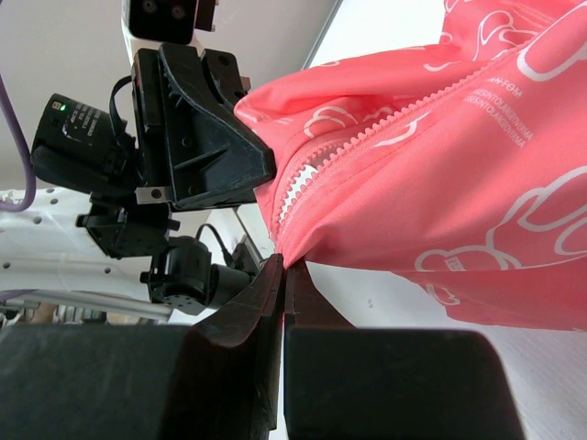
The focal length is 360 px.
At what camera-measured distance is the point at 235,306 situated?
0.294ft

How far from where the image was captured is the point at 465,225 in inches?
4.55

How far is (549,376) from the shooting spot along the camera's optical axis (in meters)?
0.21

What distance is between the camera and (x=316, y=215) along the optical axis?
5.06 inches

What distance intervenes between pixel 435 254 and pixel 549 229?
0.117 ft

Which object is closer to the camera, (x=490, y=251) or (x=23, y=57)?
(x=490, y=251)

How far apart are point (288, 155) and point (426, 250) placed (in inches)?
2.69

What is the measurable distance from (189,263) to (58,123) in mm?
232

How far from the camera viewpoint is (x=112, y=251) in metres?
0.35

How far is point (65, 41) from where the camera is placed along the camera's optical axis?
0.57 m

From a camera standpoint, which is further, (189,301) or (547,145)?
(189,301)

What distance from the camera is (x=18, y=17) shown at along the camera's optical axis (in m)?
0.54

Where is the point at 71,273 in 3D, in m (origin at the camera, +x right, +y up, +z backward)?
(-0.257, -0.063, -0.397)

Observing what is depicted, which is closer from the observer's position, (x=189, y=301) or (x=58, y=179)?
(x=58, y=179)

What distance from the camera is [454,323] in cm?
26.7

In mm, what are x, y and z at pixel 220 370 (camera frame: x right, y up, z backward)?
(-10, -19, -45)

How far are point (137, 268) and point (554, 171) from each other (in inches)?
16.56

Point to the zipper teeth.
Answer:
(379, 126)
